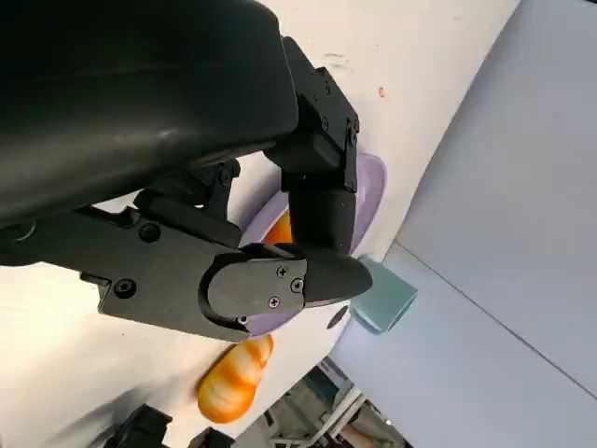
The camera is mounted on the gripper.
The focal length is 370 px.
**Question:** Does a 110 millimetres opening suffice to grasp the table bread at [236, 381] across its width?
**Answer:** Yes.

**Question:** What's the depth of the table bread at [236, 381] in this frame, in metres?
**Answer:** About 0.354 metres.

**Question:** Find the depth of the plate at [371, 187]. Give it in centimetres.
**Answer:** About 36.1 centimetres.

